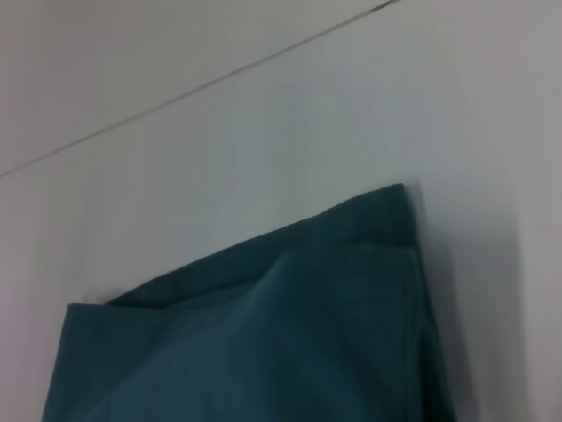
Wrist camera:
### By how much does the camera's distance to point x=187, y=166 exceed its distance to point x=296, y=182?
6.5 cm

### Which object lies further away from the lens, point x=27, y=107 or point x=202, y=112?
point x=27, y=107

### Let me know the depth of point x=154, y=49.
45.2 cm

